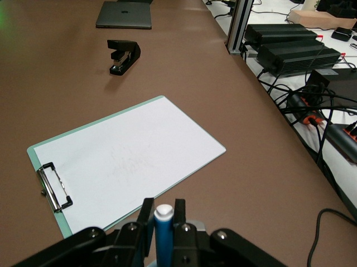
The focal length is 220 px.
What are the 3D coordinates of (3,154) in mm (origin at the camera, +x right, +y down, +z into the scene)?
(-313, 35, 380)

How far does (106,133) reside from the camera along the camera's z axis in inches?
17.08

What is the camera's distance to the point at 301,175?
1.324 ft

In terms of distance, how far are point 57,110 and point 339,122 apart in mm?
665

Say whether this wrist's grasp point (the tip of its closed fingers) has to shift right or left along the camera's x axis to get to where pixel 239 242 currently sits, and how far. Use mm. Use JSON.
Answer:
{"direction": "right", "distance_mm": 40}

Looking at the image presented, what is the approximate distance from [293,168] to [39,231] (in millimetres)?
436

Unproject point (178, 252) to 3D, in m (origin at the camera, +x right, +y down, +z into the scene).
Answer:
(-0.001, 0.051, 0.092)

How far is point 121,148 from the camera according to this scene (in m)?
0.409

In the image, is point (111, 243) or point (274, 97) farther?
point (274, 97)

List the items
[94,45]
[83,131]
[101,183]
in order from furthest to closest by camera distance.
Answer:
[94,45], [83,131], [101,183]

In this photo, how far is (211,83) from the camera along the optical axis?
60.1cm

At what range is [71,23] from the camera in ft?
2.716

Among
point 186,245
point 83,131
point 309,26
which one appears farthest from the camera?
point 309,26

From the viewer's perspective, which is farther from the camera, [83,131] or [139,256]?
[83,131]

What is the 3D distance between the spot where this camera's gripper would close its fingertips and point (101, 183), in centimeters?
22.6

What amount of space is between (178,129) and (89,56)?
0.400 metres

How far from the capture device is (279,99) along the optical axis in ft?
1.923

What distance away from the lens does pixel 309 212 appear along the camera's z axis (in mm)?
351

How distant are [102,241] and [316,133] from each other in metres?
0.538

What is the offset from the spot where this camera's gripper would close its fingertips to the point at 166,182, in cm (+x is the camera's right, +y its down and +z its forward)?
(-1.1, 2.2, 20.3)

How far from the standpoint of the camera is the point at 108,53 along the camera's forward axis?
0.677m

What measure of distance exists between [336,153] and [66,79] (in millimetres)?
667

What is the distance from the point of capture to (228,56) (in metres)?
0.730

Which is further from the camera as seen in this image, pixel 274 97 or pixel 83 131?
pixel 274 97

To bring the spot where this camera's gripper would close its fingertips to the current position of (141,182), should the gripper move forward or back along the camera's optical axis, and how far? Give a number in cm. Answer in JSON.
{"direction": "forward", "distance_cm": 19.8}

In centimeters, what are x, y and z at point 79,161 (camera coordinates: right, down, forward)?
(-17.8, 4.8, 38.0)

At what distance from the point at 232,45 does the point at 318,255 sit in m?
0.665
